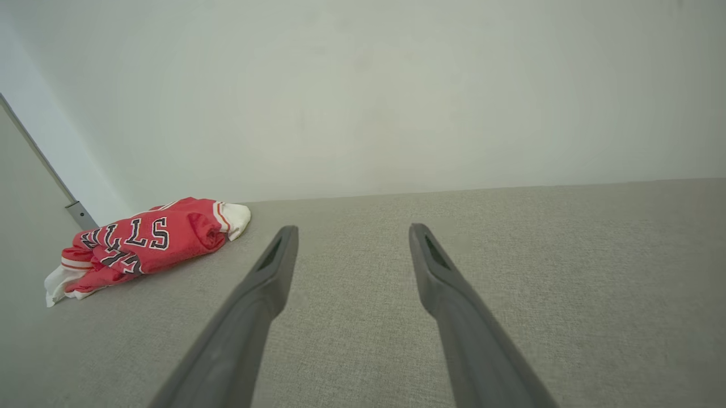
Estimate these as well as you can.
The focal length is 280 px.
- How far does the point at (538, 172) lie from the point of view of this shot (inches)?
- About 21.5 inches
- I'm trying to tell which is farther from the camera, the point at (671, 280) or the point at (485, 181).
- The point at (485, 181)
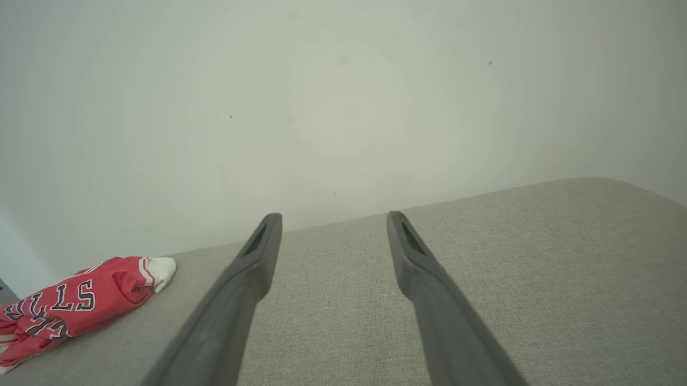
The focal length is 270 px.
- How far does the point at (66, 49) lie from the point of view of this shot (inches)?
- About 24.3 inches
- I'm trying to tell which is farther from the camera, the point at (602, 186) or the point at (386, 55).
- The point at (386, 55)
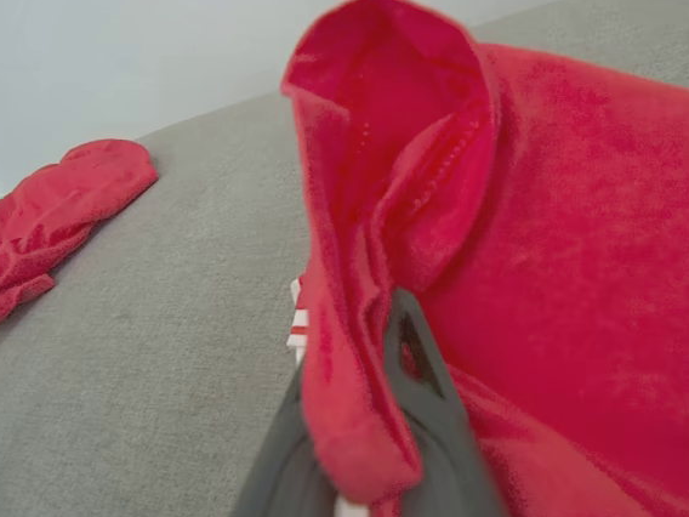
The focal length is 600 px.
- How far does the point at (149, 13) lie from the point of view of this shot (inches)?
- About 28.4 inches
- I'm trying to tell which is farther from the camera, the point at (157, 6) or the point at (254, 109).
- The point at (157, 6)
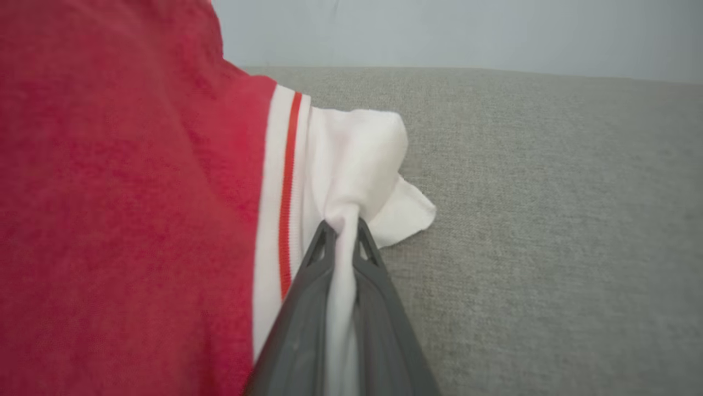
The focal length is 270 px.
- How far does the point at (576, 208) lie from the point of view of this shot (inches)?
- About 5.3 inches
- I'm trying to tell which is farther from the camera, the point at (233, 53) or the point at (541, 194).
- The point at (233, 53)
